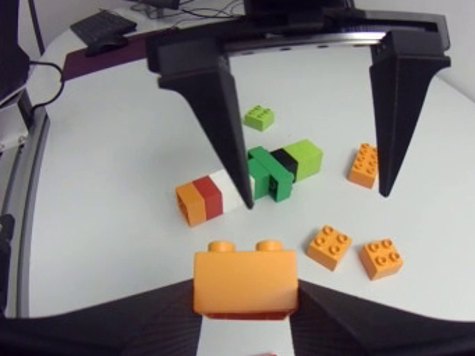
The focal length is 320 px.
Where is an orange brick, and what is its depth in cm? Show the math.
Pixel: (245, 280)
Edge pixels: (192, 280), (297, 280)
Size in pixels = 297 − 192 = 105 px
True size ≈ 3.4 cm
Distance = focal length × true size / size in pixels = 320 × 3.4 / 105 = 10.4 cm
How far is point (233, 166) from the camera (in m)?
0.16
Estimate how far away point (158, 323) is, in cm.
6.2
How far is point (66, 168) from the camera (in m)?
0.39
